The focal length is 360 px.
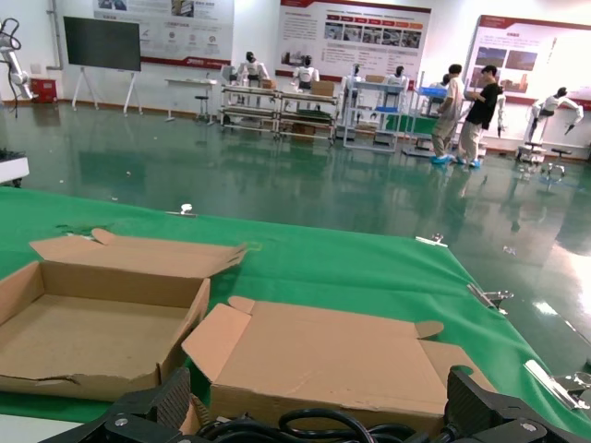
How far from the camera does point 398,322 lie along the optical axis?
1.744 ft

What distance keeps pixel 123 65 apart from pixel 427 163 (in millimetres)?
5222

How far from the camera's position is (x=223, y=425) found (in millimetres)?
292

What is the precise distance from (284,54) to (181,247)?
6.231 m

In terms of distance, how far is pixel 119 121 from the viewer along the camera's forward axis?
595.4 cm

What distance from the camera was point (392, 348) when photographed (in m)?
0.458

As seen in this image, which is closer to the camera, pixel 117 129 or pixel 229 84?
pixel 117 129

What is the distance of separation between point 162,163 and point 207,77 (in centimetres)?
259.8

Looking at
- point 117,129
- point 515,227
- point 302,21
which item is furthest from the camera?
point 302,21

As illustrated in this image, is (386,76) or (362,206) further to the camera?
(386,76)

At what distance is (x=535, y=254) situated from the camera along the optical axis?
312.5 cm

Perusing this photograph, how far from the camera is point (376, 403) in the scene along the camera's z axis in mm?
340

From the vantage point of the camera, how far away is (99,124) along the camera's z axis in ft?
18.363

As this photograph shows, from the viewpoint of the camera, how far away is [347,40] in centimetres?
609.2

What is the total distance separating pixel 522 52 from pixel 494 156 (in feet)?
5.741

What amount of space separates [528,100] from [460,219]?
3943 millimetres

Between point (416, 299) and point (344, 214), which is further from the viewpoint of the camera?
point (344, 214)

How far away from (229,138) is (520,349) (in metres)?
5.713

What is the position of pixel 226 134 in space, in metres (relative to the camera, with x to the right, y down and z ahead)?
(-1.187, -1.506, 6.068)

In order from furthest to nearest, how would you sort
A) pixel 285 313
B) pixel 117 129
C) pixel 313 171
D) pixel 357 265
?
pixel 117 129
pixel 313 171
pixel 357 265
pixel 285 313

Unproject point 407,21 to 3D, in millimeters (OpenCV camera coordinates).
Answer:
(1832, -3366, 5960)

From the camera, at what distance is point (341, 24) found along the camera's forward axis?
19.782 feet

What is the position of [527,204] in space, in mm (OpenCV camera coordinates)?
(2843, -242, 4428)
